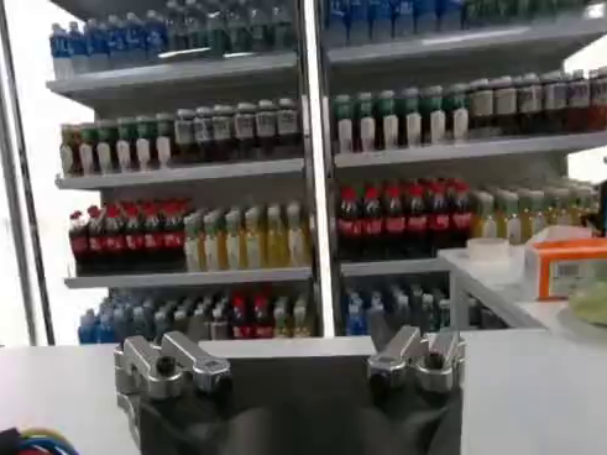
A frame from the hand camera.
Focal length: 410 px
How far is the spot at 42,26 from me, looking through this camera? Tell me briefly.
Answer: From where the picture was taken, the spot at 42,26 is about 6 ft away.
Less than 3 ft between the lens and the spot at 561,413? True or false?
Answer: True
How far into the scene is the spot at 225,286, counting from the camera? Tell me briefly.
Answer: In camera coordinates, the spot at 225,286 has a depth of 5 ft.
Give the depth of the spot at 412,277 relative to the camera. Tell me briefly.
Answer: The distance from the camera to the spot at 412,277 is 5 ft.
